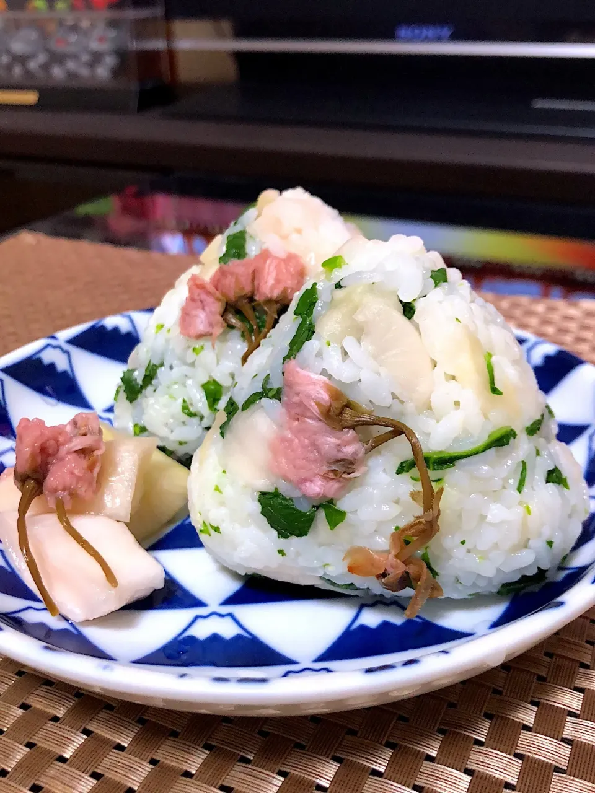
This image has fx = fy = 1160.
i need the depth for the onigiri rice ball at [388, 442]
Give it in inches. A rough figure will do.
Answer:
The onigiri rice ball at [388, 442] sits about 9 inches away.
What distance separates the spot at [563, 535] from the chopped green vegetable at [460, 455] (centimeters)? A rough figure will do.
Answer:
They're about 3 centimeters apart.
